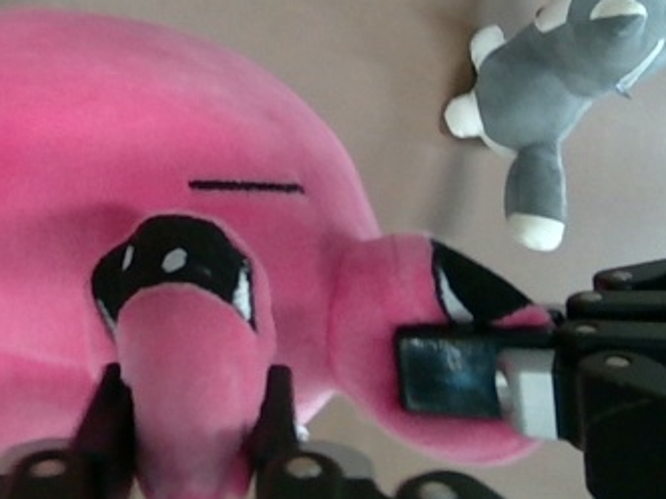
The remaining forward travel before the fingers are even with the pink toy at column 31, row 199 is 30 millimetres.
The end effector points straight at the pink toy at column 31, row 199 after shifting 42 millimetres to the left and 47 millimetres up.
